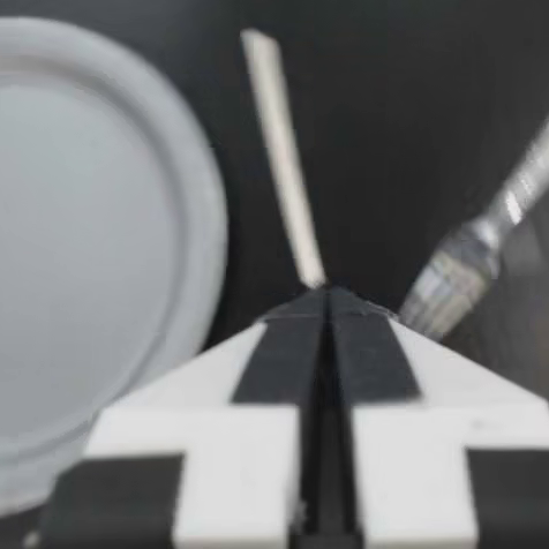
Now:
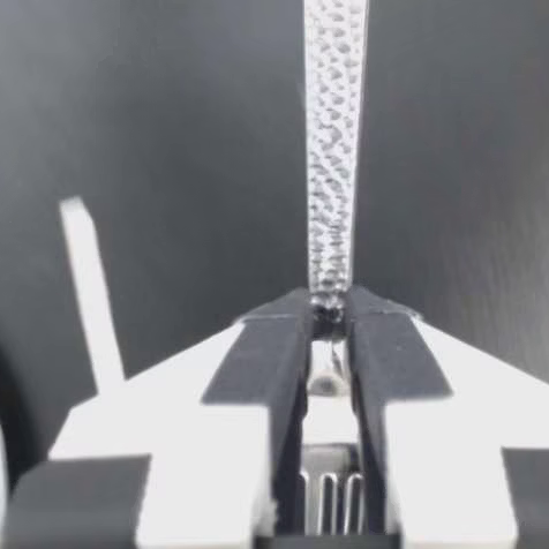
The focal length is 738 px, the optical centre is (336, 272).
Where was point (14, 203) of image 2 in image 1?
[208, 25]
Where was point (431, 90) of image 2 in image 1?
out of view
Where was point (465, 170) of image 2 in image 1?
[528, 18]
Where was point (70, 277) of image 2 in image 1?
[251, 79]
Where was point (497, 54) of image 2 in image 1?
out of view
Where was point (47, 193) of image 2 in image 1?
[232, 19]
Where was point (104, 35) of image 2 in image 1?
out of view
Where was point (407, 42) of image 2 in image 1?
out of view
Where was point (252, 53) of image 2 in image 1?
out of view
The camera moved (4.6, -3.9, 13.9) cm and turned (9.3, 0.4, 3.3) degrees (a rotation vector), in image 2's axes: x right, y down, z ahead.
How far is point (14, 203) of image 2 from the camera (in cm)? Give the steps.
Match in image 1: (208, 25)
Lens distortion: small
With the camera's turn undone = (208, 25) rotated by (-9.3, -0.4, -3.3) degrees = (198, 160)
Shift in x = 198 - 14 = 184 px
Pixels from centre = 198 - 336 = -138 px
Depth = (focal length * move right - pixels from centre * move ahead) / shift = (738 * 4.6 - (-138) * 13.9) / 184 = (3394.8 - (-1918.2)) / 184 = 5313 / 184 = 28.9 cm
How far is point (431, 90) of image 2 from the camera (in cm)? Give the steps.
Match in image 1: out of view, so can't triangulate
Depth ~ 28.8 cm
